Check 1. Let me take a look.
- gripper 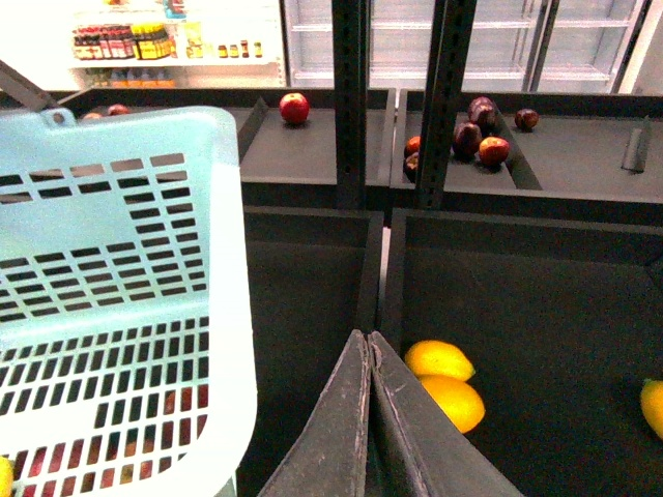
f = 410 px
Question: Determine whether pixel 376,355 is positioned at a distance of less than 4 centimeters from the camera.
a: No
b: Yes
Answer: a: No

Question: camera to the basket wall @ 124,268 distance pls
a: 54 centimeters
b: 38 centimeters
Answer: b: 38 centimeters

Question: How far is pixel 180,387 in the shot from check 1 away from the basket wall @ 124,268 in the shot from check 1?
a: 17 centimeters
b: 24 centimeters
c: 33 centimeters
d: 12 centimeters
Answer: d: 12 centimeters

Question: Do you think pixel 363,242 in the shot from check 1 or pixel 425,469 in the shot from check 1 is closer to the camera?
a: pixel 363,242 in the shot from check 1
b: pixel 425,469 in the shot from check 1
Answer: b: pixel 425,469 in the shot from check 1

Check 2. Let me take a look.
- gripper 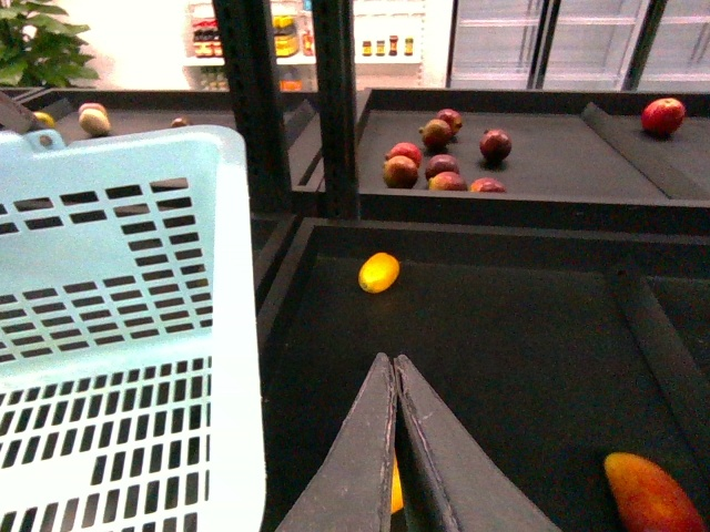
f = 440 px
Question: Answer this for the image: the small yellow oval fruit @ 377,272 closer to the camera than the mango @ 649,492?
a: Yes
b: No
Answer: b: No

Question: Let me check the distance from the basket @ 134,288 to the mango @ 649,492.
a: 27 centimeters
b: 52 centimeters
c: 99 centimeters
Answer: b: 52 centimeters

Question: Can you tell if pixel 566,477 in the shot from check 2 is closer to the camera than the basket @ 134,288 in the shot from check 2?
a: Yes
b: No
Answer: b: No

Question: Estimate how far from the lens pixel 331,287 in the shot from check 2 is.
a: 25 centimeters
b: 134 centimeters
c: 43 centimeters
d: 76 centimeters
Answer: d: 76 centimeters

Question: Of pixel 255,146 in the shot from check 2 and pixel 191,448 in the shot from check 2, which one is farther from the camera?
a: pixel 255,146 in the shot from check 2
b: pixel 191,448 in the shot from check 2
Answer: a: pixel 255,146 in the shot from check 2

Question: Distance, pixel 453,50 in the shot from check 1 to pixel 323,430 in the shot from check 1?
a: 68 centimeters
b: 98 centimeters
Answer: a: 68 centimeters

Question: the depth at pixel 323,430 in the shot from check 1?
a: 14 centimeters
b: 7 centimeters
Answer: b: 7 centimeters

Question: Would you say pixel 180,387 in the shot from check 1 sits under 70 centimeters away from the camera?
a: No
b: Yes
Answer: b: Yes

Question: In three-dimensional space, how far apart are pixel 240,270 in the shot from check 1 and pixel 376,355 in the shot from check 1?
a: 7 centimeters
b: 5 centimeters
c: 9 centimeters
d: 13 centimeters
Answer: d: 13 centimeters

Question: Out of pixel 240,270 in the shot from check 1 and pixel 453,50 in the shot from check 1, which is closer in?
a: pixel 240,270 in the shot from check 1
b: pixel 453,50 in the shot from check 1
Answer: a: pixel 240,270 in the shot from check 1

